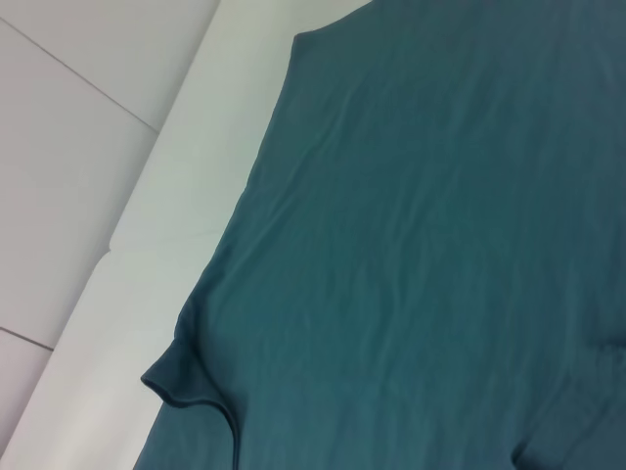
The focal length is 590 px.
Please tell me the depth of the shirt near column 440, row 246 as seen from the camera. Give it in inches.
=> 17.2 inches.
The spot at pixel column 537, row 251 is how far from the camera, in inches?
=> 14.9 inches.
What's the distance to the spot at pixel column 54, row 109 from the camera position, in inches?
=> 35.3 inches.
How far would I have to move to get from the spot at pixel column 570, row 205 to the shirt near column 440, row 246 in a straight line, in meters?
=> 0.094 meters.
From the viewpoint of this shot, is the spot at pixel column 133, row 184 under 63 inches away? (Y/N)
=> Y.
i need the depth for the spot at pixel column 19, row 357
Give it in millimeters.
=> 822 millimeters.
